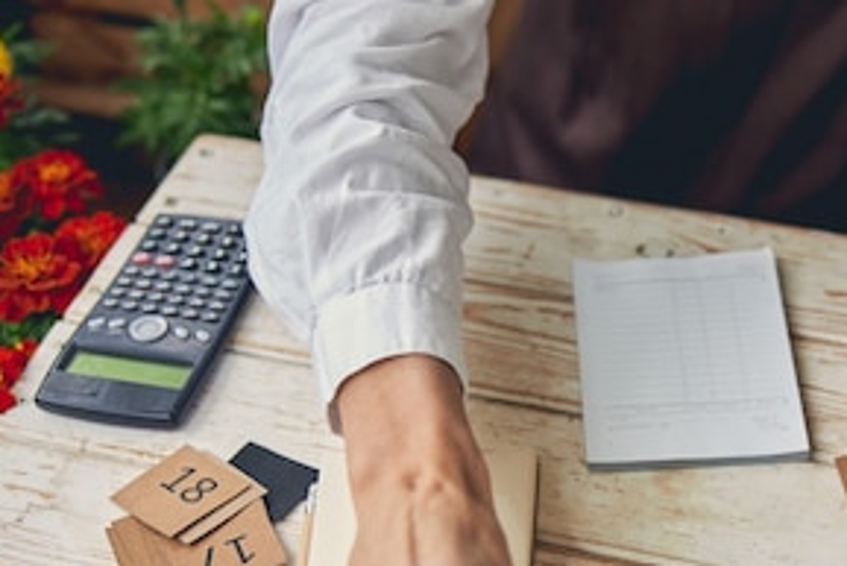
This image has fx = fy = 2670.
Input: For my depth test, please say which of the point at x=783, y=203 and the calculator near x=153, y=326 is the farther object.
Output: the point at x=783, y=203
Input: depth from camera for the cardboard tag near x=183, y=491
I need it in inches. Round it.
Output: around 51 in
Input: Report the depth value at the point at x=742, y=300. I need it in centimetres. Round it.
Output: around 140 cm
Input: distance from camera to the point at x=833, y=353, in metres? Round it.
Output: around 1.37 m
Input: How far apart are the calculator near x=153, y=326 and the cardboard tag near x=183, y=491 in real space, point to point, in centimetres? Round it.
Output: around 11 cm
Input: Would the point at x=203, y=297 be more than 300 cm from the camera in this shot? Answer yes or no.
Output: no
